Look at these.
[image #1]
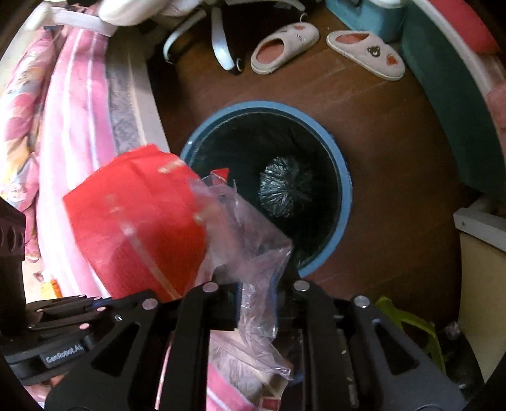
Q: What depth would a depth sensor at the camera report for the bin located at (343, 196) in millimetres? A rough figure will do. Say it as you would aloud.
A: two hundred twenty-seven millimetres
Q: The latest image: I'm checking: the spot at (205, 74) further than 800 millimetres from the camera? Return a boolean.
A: false
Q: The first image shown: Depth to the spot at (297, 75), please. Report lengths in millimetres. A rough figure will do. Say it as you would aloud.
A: four hundred ninety-seven millimetres
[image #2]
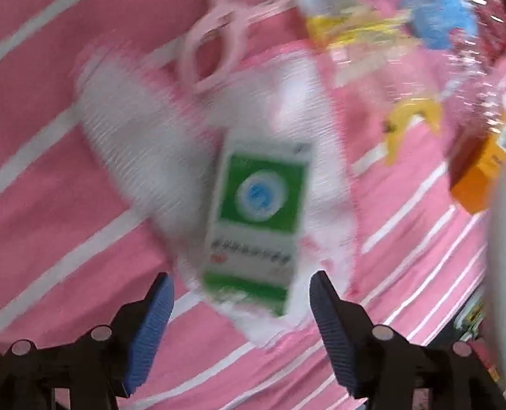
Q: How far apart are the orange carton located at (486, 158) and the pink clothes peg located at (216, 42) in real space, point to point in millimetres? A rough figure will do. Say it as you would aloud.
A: two hundred seventy-eight millimetres
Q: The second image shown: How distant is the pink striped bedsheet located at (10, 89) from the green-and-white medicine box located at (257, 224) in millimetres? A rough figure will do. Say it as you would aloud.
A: one hundred seventy millimetres
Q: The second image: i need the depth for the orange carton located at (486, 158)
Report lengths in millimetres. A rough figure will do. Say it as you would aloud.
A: two hundred twenty-two millimetres
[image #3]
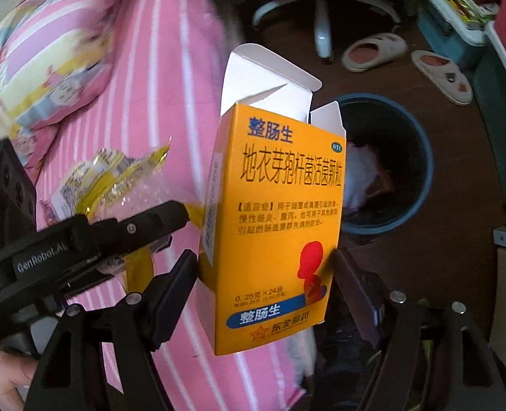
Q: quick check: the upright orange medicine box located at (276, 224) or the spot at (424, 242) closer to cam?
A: the upright orange medicine box located at (276, 224)
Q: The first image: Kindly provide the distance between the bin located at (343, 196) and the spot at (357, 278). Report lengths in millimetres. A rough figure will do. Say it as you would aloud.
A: four hundred nineteen millimetres
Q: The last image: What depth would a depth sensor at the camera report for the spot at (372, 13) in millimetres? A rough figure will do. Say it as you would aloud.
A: five hundred seventy-one millimetres
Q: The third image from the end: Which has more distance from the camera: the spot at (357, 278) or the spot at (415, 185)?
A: the spot at (357, 278)
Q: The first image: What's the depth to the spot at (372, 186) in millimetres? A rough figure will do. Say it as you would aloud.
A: four hundred sixty-eight millimetres
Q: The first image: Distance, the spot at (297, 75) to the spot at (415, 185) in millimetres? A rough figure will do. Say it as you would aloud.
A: four hundred eighty-two millimetres
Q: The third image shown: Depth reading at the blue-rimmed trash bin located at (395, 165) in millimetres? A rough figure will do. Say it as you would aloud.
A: five hundred fifteen millimetres
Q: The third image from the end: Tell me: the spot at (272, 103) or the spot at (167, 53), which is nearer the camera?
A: the spot at (272, 103)
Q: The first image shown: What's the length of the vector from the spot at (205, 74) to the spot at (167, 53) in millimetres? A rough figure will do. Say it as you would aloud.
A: two hundred fifteen millimetres
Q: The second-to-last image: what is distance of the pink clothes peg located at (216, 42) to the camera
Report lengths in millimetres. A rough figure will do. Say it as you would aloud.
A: one hundred fifty-five millimetres
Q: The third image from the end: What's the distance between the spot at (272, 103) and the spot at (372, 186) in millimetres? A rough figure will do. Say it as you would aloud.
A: three hundred ninety millimetres
